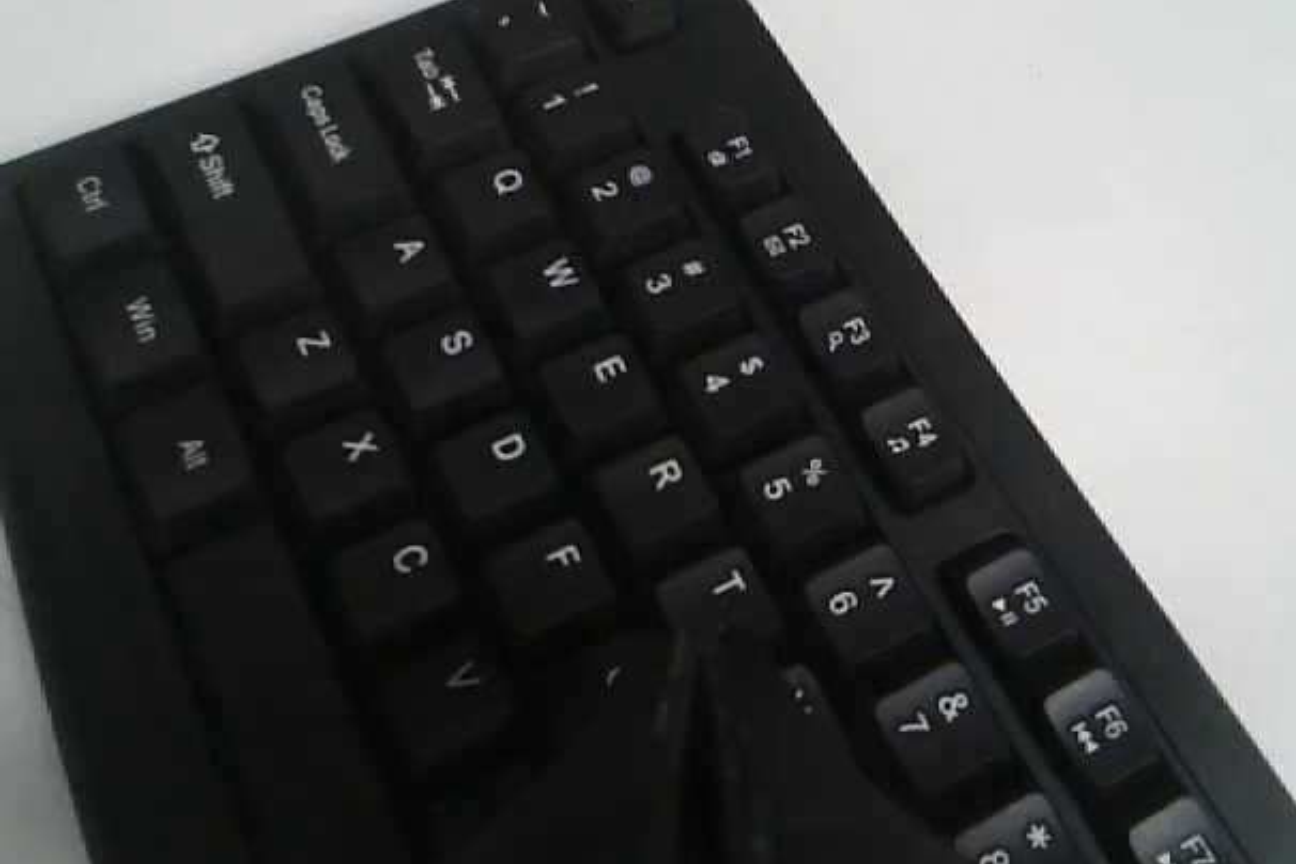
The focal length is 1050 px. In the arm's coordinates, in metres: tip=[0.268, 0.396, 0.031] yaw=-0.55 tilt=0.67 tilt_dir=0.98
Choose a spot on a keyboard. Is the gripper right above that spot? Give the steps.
Keyboard: at (473, 347)
Going straight down, the gripper lands at: (686, 769)
Gap right in the image ≈ -0.032 m
Gap up in the image ≈ 0.061 m
Image right, in the arm's axes = (cos(yaw), sin(yaw)) = (cos(-0.55), sin(-0.55)) = (0.853, -0.523)
Image up, in the arm's axes = (-sin(yaw), cos(yaw)) = (0.523, 0.853)
Move = gap right · image right + gap up · image up = -0.032 · (0.853, -0.523) + 0.061 · (0.523, 0.853) = (0.005, 0.069) m
New position = tip + move = (0.268, 0.396) + (0.005, 0.069) = (0.273, 0.465) m
Length of the move = √(0.005² + 0.069²) = 0.069 m
Lined up (within 0.02 m)? 0.069 ≥ 0.02, so no
